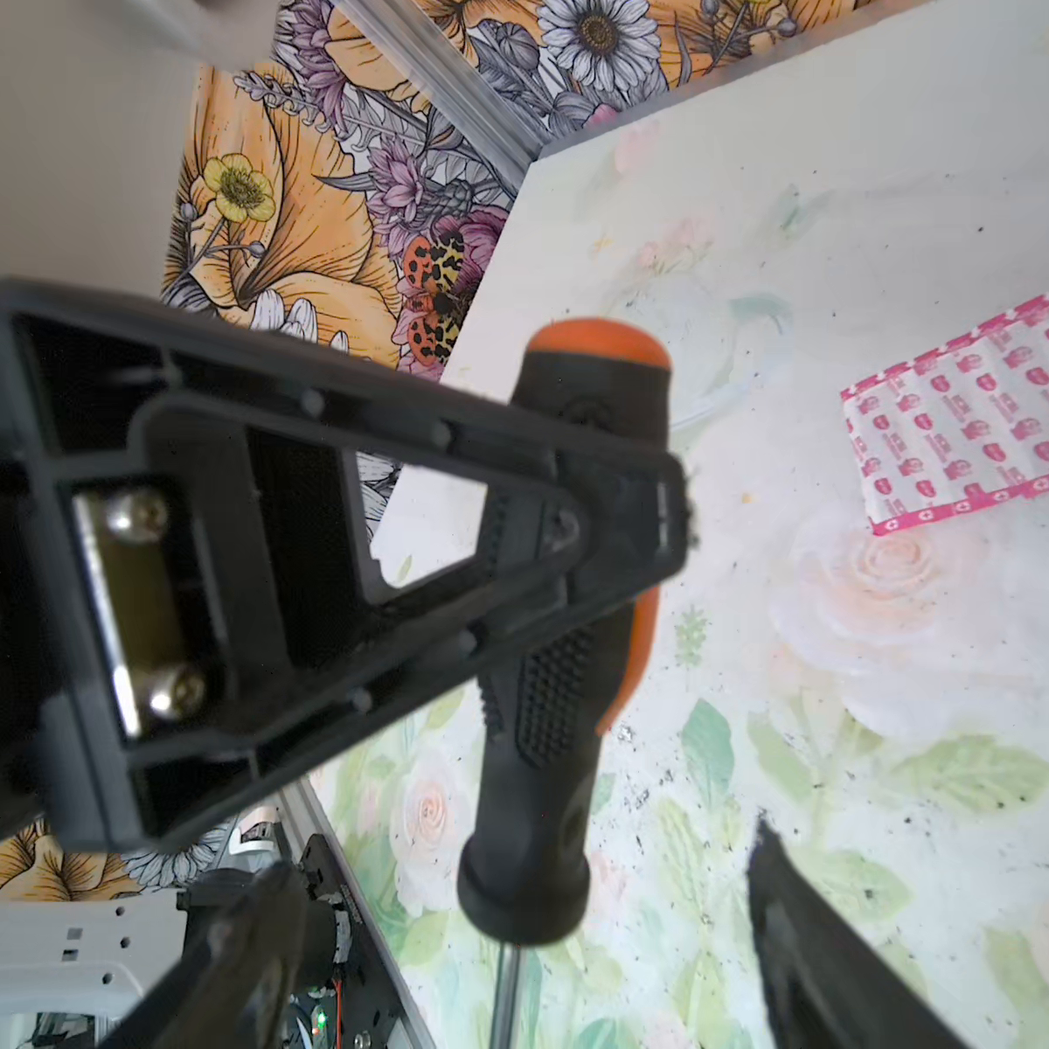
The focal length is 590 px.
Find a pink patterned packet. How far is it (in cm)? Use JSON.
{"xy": [1045, 402], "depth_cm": 25.3}
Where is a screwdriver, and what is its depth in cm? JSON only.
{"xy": [597, 369], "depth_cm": 8.0}
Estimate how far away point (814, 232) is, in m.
0.370
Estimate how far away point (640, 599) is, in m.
0.084
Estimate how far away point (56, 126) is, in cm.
8.6
